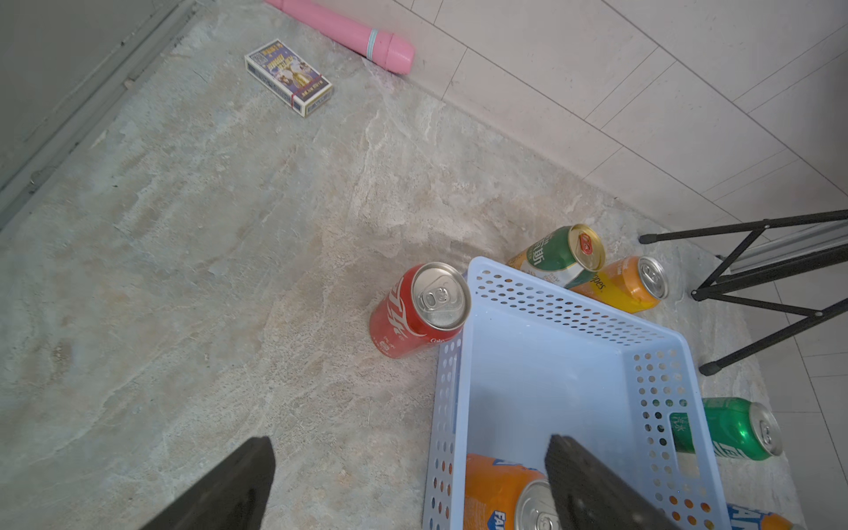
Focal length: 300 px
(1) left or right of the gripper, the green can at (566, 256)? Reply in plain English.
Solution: With respect to the fingers, the green can at (566, 256) is located on the right.
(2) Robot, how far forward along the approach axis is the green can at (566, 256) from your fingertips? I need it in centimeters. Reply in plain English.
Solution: Along the tool axis, the green can at (566, 256) sits beyond the tool tip by 23.2 centimeters.
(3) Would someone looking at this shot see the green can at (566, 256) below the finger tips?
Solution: No.
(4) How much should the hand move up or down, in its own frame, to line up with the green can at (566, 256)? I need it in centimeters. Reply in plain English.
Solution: In the end effector's frame, the vertical correction needed to align with the green can at (566, 256) is 3.7 centimeters down.
